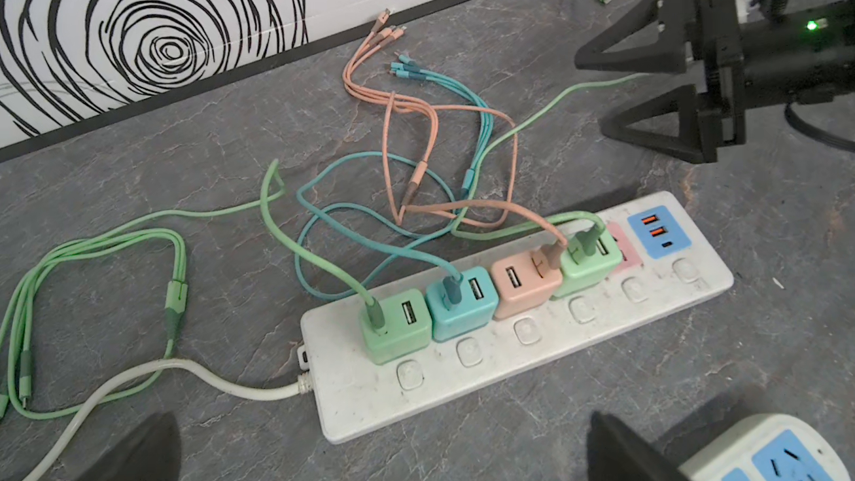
To place the long white power strip at pixel (367, 394) at the small white power strip at pixel (773, 474), which direction across the image would it travel, left or right? -> right
The plug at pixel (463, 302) stays put; if you carried the small white power strip at pixel (773, 474) there, would you move it right or left across the image? -> left
After a forward step of 10 inches, would the gripper's fingertips sit short of the plug? (yes/no) -> no
Picture the gripper moving 2 inches forward the way it points: would its fingertips end up past the small white power strip at pixel (773, 474)? (yes/no) -> no
Relative to the long white power strip at pixel (367, 394), is the plug up or down in the image? -> up
Relative to the photo, should the long white power strip at pixel (367, 394) be pushed down or up so it arrives at the small white power strip at pixel (773, 474)? -> down
